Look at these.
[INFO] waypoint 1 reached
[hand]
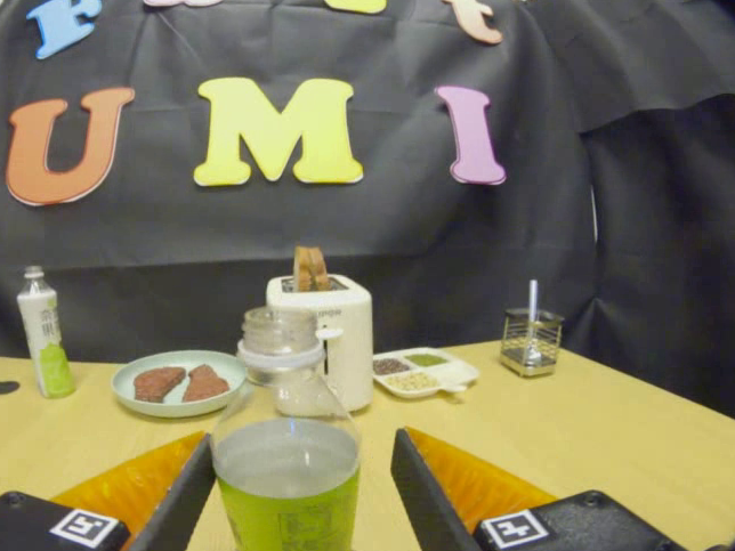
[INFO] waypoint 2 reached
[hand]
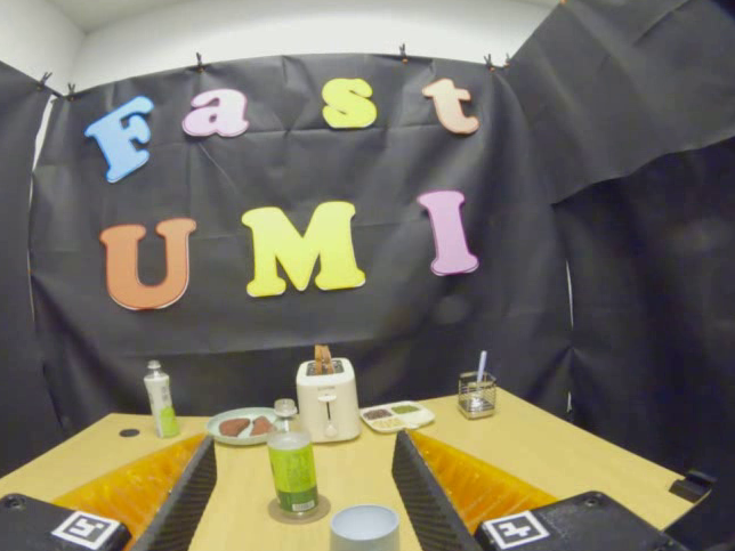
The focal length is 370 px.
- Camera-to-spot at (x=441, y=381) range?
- 107 cm
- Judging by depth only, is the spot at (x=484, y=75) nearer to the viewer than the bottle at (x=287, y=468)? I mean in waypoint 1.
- Nope
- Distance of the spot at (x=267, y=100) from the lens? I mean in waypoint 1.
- 68 cm
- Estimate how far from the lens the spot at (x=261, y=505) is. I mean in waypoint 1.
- 11 cm
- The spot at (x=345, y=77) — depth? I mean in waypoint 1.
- 74 cm
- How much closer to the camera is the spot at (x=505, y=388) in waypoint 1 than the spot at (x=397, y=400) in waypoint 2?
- 53 cm
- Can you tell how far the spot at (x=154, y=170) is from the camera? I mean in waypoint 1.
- 60 cm
